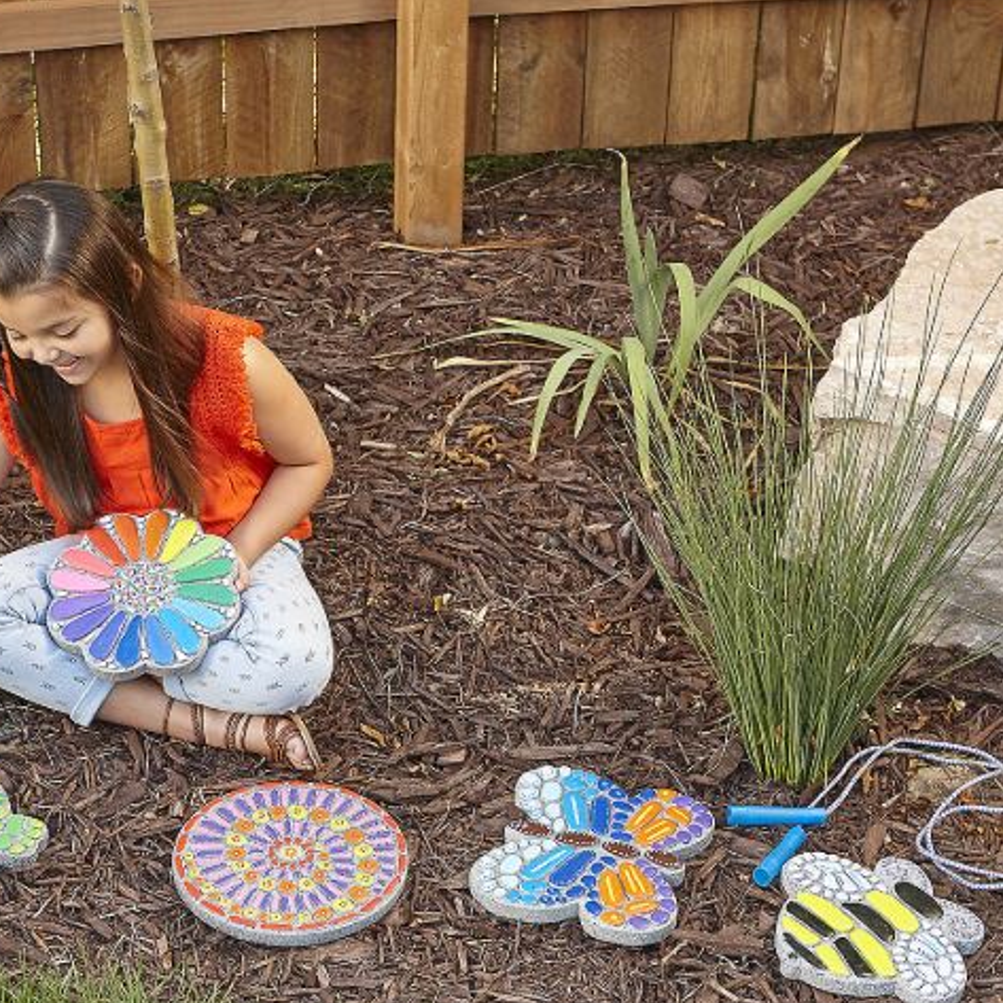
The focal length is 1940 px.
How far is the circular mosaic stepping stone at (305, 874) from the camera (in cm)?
281.1
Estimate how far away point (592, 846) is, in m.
2.820
